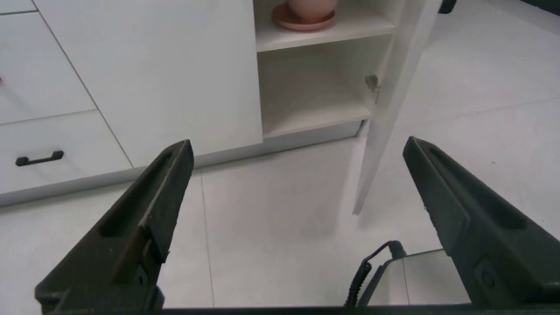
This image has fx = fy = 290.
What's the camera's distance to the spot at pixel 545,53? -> Estimated at 146.6 cm.
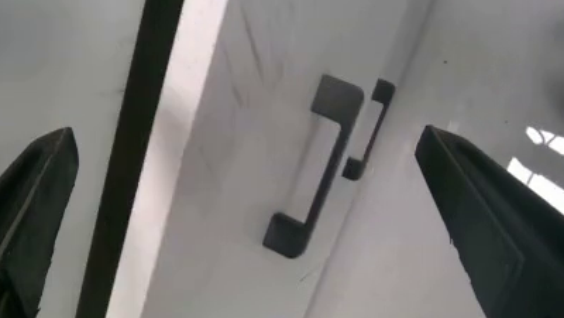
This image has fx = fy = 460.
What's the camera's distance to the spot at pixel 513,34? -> Estimated at 59.7 cm.
